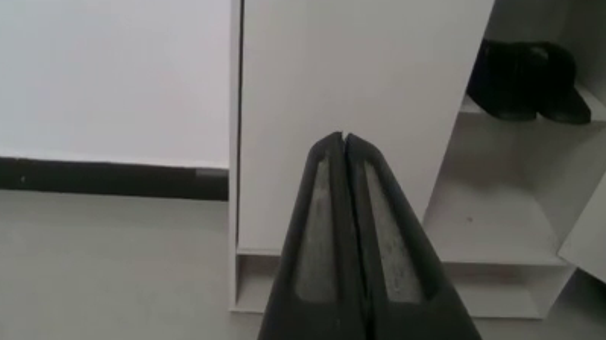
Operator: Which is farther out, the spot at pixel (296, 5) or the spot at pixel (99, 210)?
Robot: The more distant is the spot at pixel (99, 210).
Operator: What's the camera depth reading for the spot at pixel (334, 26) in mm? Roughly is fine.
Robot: 459 mm or so.
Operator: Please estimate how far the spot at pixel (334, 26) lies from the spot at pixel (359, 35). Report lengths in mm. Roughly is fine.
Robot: About 26 mm apart.
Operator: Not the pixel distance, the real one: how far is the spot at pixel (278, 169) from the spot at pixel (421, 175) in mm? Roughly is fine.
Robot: Close to 169 mm.
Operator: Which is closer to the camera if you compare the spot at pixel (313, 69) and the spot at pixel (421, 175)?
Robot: the spot at pixel (313, 69)
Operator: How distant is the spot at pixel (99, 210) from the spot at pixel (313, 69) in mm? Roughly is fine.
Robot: Looks like 539 mm.
